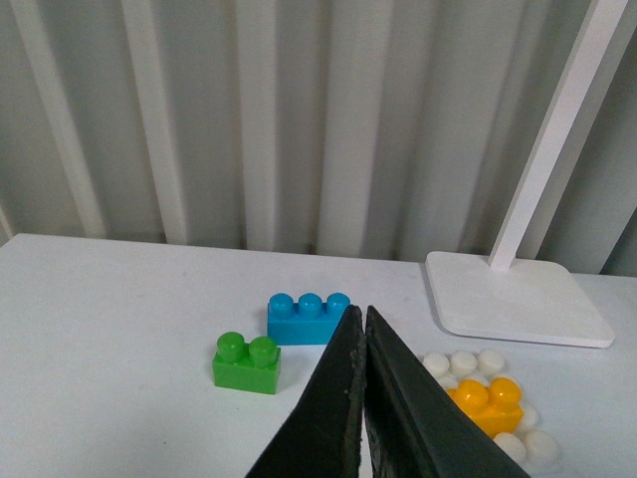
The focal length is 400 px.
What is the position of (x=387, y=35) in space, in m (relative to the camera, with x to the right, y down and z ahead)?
(0.088, -0.262, 0.495)

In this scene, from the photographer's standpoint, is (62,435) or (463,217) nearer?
(62,435)

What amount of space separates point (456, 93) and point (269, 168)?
0.285 metres

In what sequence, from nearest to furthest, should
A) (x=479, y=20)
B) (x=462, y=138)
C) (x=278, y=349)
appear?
(x=278, y=349)
(x=479, y=20)
(x=462, y=138)

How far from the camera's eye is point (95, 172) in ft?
2.082

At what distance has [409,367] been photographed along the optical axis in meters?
0.075

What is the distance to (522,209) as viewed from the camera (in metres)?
0.532

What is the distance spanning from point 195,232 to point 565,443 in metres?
0.582

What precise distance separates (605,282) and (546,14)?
41.4 cm

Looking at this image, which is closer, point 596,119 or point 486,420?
point 486,420

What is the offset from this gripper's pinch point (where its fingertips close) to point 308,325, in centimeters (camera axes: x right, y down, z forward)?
(-2.1, 7.2, 34.5)

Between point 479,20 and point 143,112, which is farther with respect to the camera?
point 143,112

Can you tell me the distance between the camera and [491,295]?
550mm

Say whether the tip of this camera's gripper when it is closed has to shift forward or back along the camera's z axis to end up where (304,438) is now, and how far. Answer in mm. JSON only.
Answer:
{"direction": "back", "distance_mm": 42}

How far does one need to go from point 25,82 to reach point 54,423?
48.2 centimetres

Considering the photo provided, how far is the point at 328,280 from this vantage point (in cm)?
58.7

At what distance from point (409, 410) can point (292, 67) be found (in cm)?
55.1

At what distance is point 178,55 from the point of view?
529 mm

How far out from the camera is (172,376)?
42.3 cm

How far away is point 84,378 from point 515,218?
56.2cm

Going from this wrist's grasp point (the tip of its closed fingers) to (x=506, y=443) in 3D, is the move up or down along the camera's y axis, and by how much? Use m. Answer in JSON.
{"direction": "down", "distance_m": 0.160}

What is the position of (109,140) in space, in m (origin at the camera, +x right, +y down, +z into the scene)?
(-0.325, -0.163, 0.619)

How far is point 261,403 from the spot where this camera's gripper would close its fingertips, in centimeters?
33.7

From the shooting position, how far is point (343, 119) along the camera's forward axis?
557 millimetres

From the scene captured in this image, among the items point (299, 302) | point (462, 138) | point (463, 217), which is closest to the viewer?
point (299, 302)

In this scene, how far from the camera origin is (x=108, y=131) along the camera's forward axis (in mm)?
612

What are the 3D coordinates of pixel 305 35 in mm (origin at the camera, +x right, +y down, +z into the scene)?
(-16, -278, 524)
